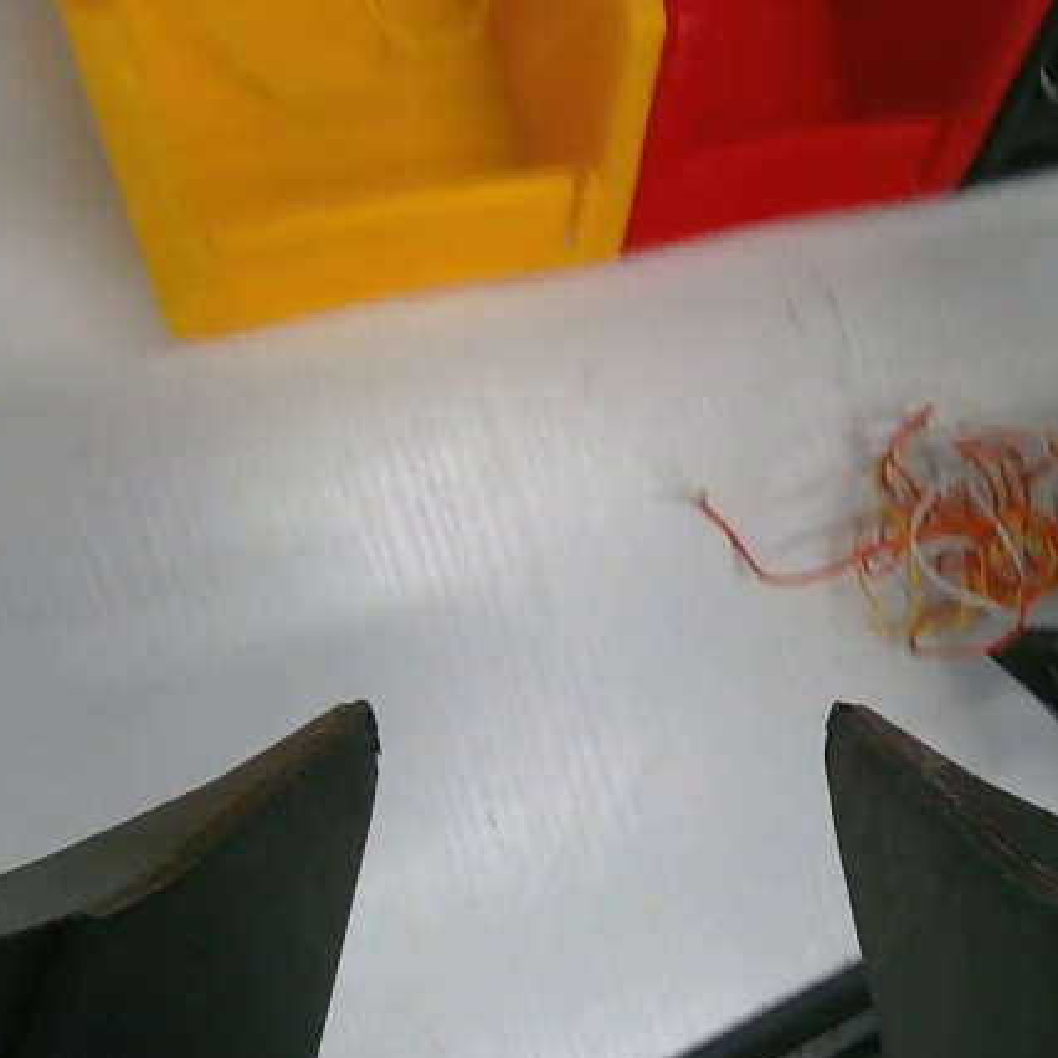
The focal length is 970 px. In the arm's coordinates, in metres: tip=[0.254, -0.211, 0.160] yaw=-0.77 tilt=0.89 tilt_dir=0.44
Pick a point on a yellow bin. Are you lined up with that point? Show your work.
Yellow bin: at (319, 155)
Spot straight below the gripper: (398, 651)
Error right in the image ≈ -0.021 m
Error up in the image ≈ 0.137 m
Image right, in the arm's axes = (cos(yaw), sin(yaw)) = (cos(-0.77), sin(-0.77)) = (0.718, -0.696)
Image up, in the arm's axes = (-sin(yaw), cos(yaw)) = (0.696, 0.718)
Move = error right × image right + error up × image up = -0.021 × (0.718, -0.696) + 0.137 × (0.696, 0.718) = (0.080, 0.113) m
Goal = tip + move = (0.254, -0.211) + (0.080, 0.113) = (0.334, -0.098) m
Length of the move = √(0.080² + 0.113²) = 0.138 m
Lined up (within 0.02 m)? 0.138 ≥ 0.02, so no
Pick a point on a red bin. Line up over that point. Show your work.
Red bin: at (793, 105)
Spot straight below the gripper: (398, 651)
Error right in the image ≈ 0.127 m
Error up in the image ≈ 0.173 m
Image right, in the arm's axes = (cos(yaw), sin(yaw)) = (cos(-0.77), sin(-0.77)) = (0.718, -0.696)
Image up, in the arm's axes = (-sin(yaw), cos(yaw)) = (0.696, 0.718)
Move = error right × image right + error up × image up = 0.127 × (0.718, -0.696) + 0.173 × (0.696, 0.718) = (0.212, 0.036) m
Goal = tip + move = (0.254, -0.211) + (0.212, 0.036) = (0.466, -0.175) m
Length of the move = √(0.212² + 0.036²) = 0.215 m
Already lined up (within 0.02 m)? 0.215 ≥ 0.02, so no
